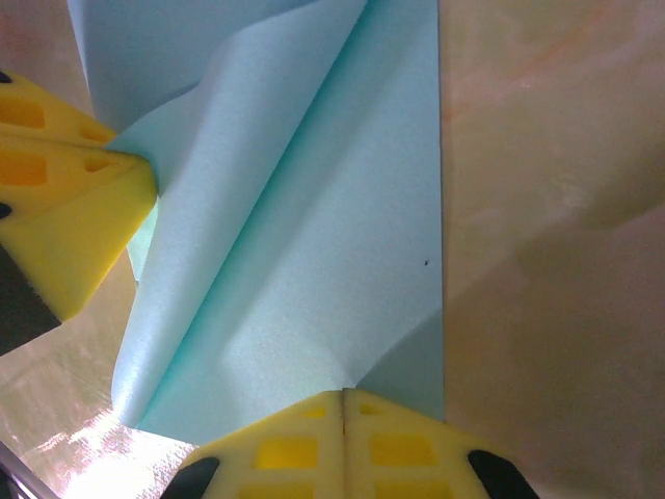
Query: Looking at this photo, what's the depth of the paper near (312, 238)?
Result: roughly 3.4in
Query: Compute the depth of the spot at pixel (289, 456) in camera coordinates.
Result: roughly 2.9in
Query: Could you estimate how far the spot at pixel (229, 134) is from the camera?
Result: roughly 3.3in
Query: What's the depth to the spot at pixel (187, 471)?
Result: roughly 2.4in
Query: Depth of the spot at pixel (295, 345) from the viewer?
Result: roughly 3.8in
Query: Let me know the depth of the spot at pixel (405, 449).
Result: roughly 2.8in
